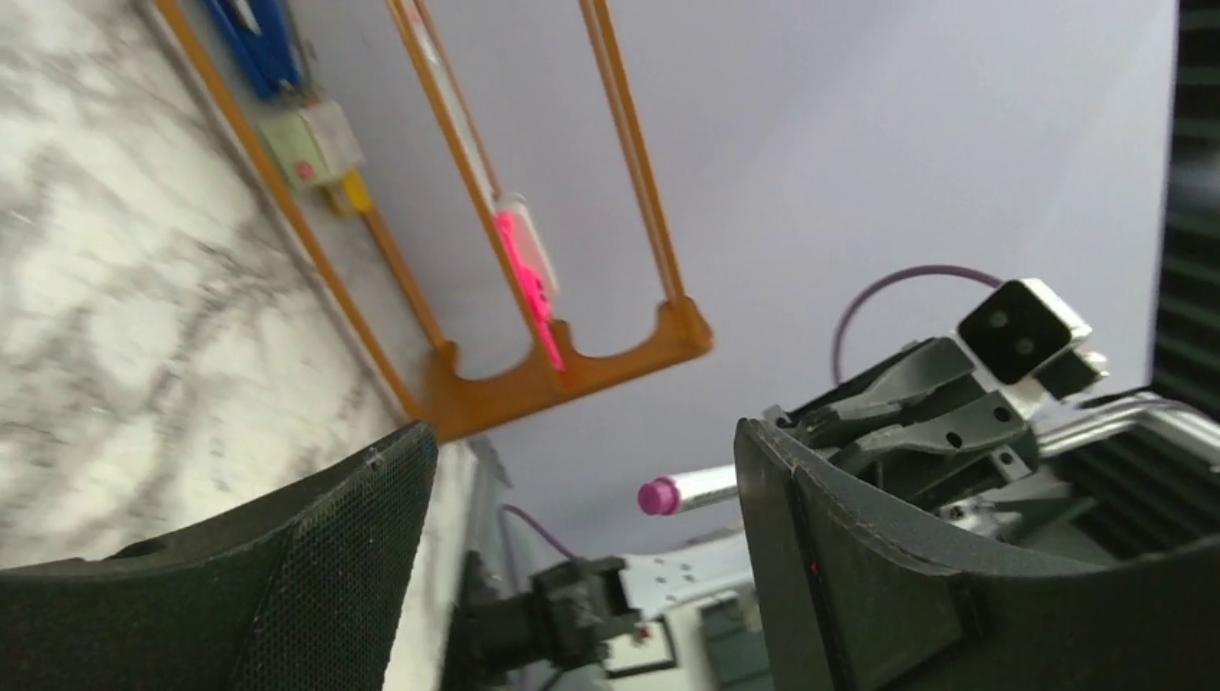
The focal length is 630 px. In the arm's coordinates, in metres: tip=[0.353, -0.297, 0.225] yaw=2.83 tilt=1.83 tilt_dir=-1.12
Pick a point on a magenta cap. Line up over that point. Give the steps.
Magenta cap: pixel (658, 497)
Going straight down, the gripper lands: left of the picture
Offset right in the picture ≈ 0.027 m
Offset up in the picture ≈ 0.019 m
Picture right, in the arm's axes = (cos(yaw), sin(yaw)) = (cos(2.83), sin(2.83)) = (-0.952, 0.307)
Picture up, in the arm's axes = (-sin(yaw), cos(yaw)) = (-0.307, -0.952)
Move = offset right × picture right + offset up × picture up = 0.027 × (-0.952, 0.307) + 0.019 × (-0.307, -0.952) = (-0.032, -0.010) m
Target = tip + move = (0.353, -0.297) + (-0.032, -0.010) = (0.321, -0.307) m
Distance to move = √((-0.032)² + (-0.010)²) = 0.034 m
Already lined up (within 0.02 m)? 0.034 ≥ 0.02, so no
